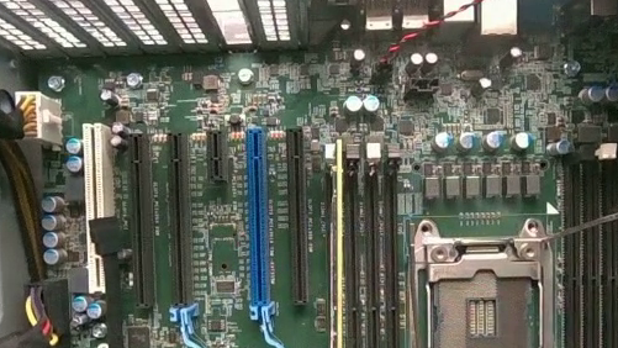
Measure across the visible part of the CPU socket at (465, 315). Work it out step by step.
Actual size ≈ 7.8 cm
Edges: (407, 317), (553, 314)
Size in the image = sqrt((553 - 407)^2 + (317 - 314)^2) = 146 px
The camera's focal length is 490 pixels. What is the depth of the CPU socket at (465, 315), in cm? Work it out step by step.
Depth = focal length * actual size / size in the image = 490 * 7.8 / 146 = 26.2 cm
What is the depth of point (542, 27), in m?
0.252
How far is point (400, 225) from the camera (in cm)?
25.7
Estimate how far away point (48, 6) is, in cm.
19.7
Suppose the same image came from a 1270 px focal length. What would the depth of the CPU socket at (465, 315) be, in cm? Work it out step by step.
Depth = focal length * actual size / size in the image = 1270 * 7.8 / 146 = 67.8 cm
